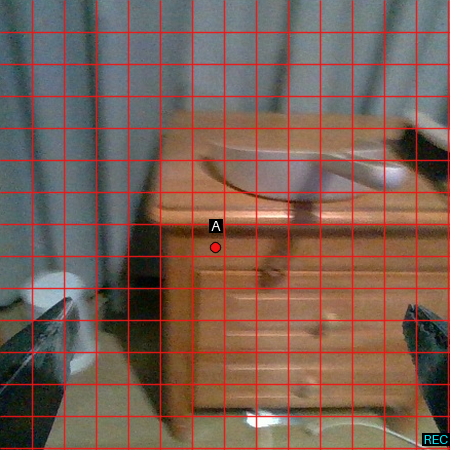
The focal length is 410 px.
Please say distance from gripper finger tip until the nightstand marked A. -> Around 0.392 m
